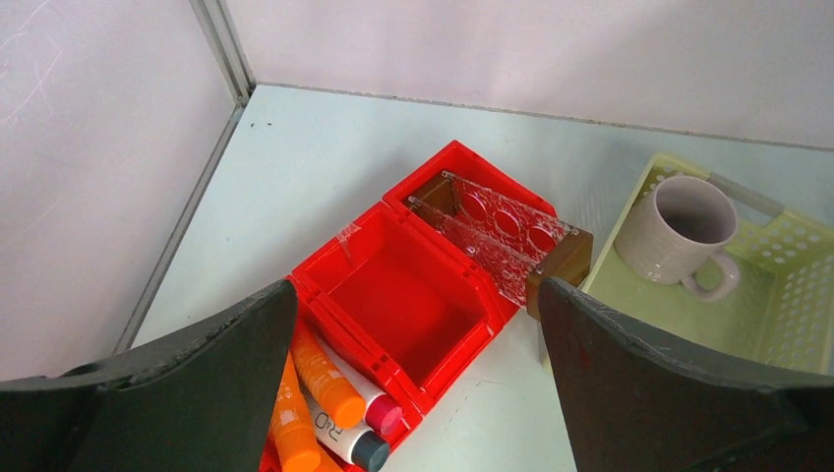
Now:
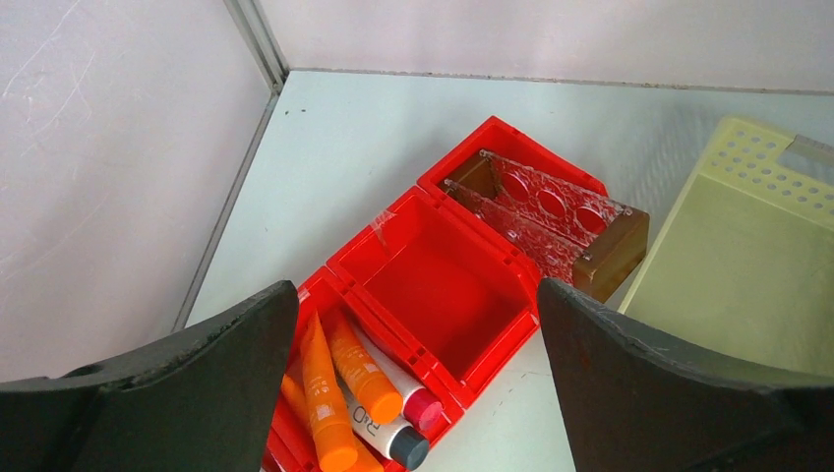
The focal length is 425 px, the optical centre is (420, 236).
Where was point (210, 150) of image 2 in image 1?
[172, 158]
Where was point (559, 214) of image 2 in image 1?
[513, 233]
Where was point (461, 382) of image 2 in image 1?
[421, 388]
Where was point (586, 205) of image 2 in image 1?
[538, 225]
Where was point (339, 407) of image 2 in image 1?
[302, 412]
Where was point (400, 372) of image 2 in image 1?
[362, 379]
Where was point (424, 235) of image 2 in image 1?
[386, 249]
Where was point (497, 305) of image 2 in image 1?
[454, 317]
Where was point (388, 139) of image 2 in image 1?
[353, 156]
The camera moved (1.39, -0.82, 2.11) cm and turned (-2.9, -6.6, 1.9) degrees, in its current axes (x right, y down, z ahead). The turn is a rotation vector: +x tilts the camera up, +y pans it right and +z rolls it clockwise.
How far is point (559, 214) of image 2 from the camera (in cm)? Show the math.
In image 1: (513, 233)
Lens distortion: small
Corrected for the turn = (513, 233) rotated by (2.9, 6.6, -1.9) degrees = (566, 207)
Shift in x = 566 − 559 = 7 px, too small to triangulate
Depth ≈ 41.5 cm
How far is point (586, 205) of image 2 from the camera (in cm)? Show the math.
In image 1: (538, 225)
Lens distortion: small
Corrected for the turn = (538, 225) rotated by (2.9, 6.6, -1.9) degrees = (592, 198)
Shift in y = 198 − 205 = -7 px, too small to triangulate
Depth ≈ 38.2 cm
